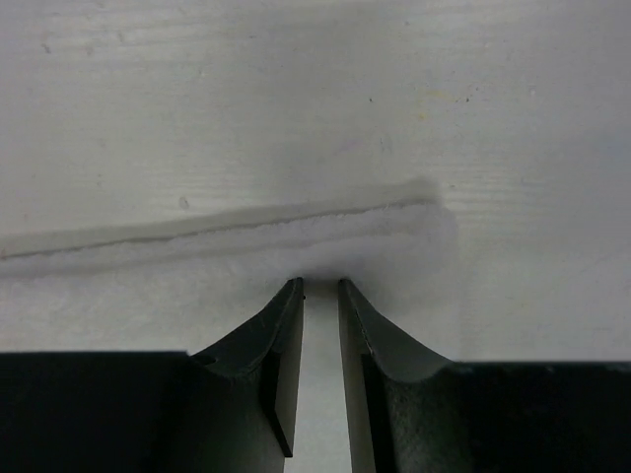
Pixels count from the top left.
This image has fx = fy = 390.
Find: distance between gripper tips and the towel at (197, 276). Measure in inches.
Approximately 2.6 inches.
